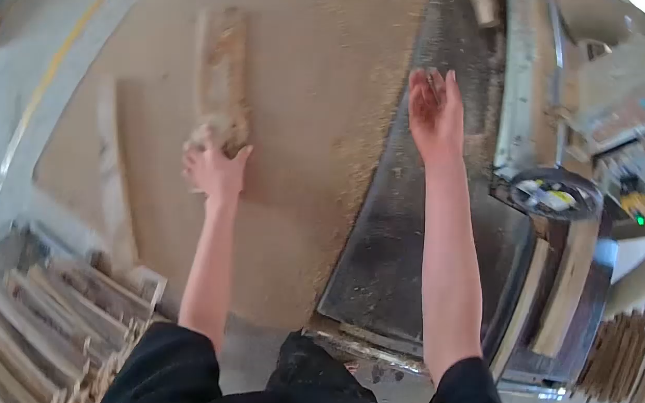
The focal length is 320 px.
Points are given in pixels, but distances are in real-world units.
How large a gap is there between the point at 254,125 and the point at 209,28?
11.15 inches

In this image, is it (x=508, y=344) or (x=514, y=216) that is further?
(x=514, y=216)

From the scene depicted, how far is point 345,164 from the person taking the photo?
66.8 centimetres

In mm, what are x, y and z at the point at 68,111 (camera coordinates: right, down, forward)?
(-642, -223, 603)

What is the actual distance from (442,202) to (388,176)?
243 mm

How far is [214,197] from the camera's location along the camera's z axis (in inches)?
21.37

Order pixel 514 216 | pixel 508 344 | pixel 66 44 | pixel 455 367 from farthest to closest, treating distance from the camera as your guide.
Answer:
1. pixel 66 44
2. pixel 514 216
3. pixel 508 344
4. pixel 455 367

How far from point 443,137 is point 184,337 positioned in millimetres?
434

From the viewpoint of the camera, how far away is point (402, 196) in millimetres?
647

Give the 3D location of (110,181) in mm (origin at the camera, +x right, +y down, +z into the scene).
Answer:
(-458, -35, 587)

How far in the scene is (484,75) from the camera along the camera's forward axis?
28.22 inches

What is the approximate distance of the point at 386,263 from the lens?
0.624 metres

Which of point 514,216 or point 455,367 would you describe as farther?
point 514,216

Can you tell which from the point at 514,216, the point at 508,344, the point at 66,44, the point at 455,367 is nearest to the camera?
the point at 455,367

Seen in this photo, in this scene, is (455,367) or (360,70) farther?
(360,70)

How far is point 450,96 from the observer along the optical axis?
0.431 metres

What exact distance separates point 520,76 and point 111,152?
3.157 ft

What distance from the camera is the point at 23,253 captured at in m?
1.123

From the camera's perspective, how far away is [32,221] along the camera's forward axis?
119.0cm

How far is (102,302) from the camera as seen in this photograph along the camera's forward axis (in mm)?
937

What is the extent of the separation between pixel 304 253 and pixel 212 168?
0.809 feet

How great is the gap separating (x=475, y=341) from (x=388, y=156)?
426 millimetres

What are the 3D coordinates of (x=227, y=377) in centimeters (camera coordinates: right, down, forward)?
(-40.5, 83.2, 127.8)
